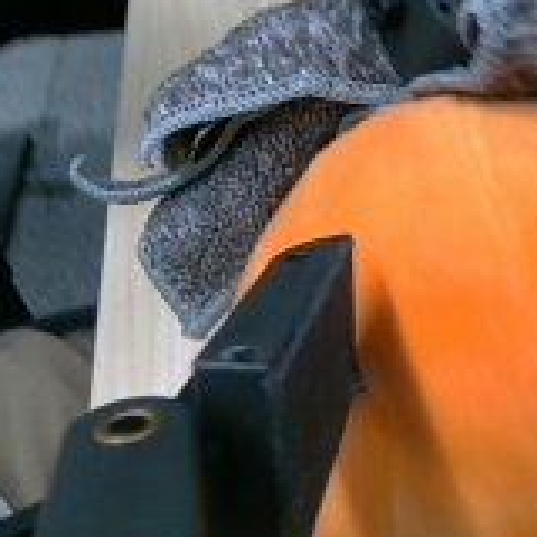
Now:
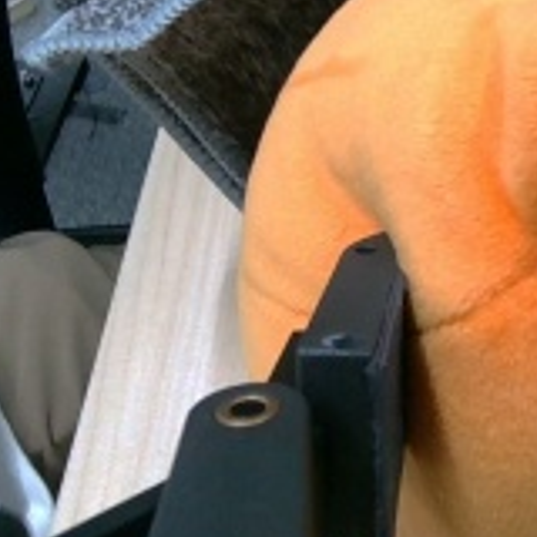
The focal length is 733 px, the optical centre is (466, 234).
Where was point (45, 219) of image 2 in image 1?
[18, 308]
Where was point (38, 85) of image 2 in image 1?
out of view
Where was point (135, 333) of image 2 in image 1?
hidden
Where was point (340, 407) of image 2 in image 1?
on the gripper
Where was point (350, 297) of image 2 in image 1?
on the gripper
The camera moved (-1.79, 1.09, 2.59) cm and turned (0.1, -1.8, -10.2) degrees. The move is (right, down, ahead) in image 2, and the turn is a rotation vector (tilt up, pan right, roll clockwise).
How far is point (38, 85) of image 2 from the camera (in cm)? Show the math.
Same point in image 1: out of view, so can't triangulate
Depth ≈ 135.2 cm
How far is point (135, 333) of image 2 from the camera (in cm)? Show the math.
Same point in image 1: hidden, so can't triangulate
Depth ≈ 21.9 cm
